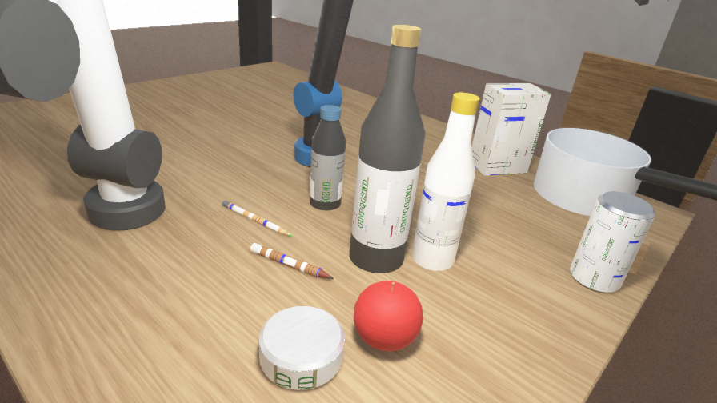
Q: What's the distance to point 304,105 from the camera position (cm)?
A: 81.1 centimetres
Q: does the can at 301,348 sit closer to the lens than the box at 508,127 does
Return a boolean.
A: true
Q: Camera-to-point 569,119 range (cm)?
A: 254.5 centimetres
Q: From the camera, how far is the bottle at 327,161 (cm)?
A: 69.2 centimetres
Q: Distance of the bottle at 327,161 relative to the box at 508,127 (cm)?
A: 36.4 centimetres
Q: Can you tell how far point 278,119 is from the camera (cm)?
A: 105.3 centimetres
